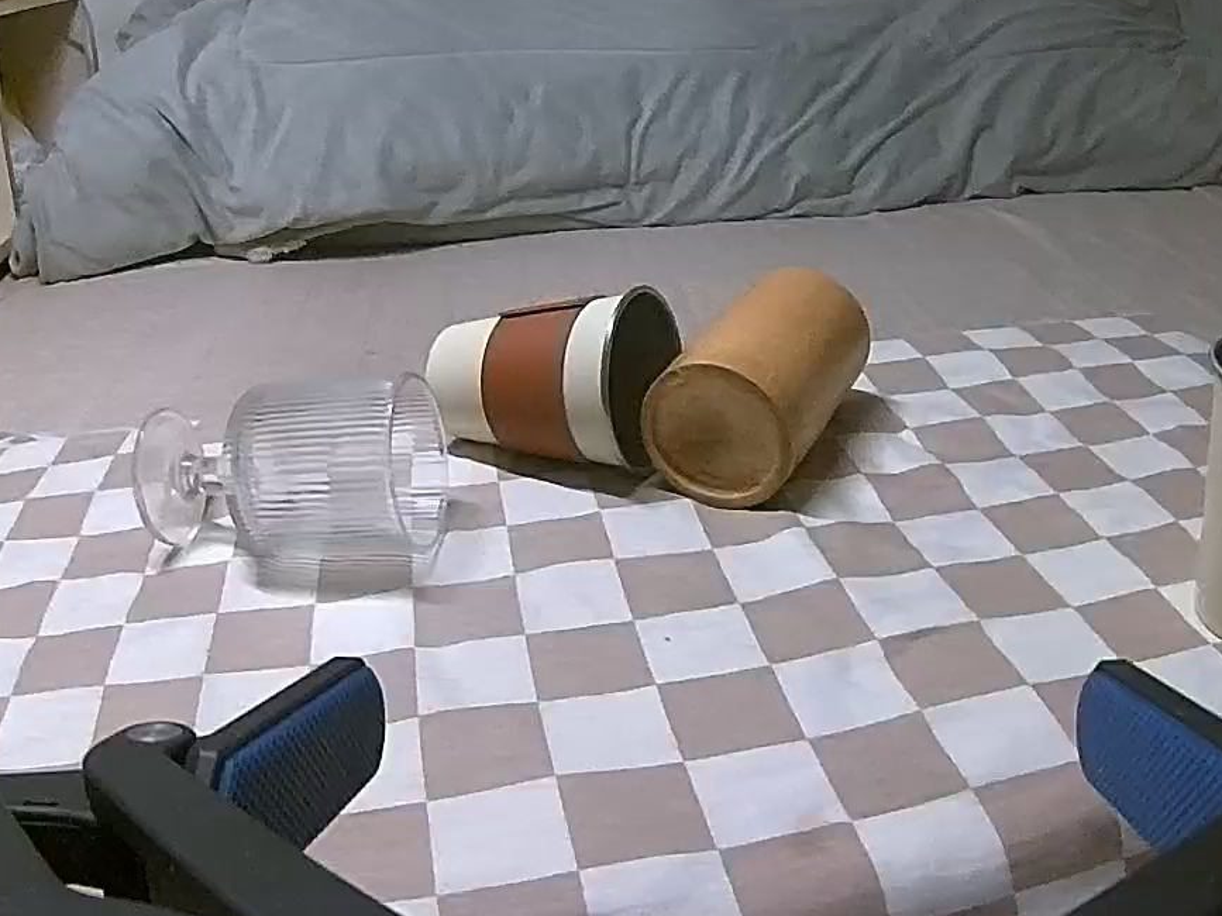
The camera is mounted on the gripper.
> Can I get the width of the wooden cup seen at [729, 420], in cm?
That'd be about 6.5 cm.
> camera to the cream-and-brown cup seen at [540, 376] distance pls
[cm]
44.1 cm, roughly.
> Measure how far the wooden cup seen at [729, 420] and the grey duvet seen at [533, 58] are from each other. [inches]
Roughly 30.2 in.
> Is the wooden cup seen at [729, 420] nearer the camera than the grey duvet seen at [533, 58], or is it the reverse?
The wooden cup, I think.
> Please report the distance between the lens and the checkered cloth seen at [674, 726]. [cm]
32.4 cm from the camera.
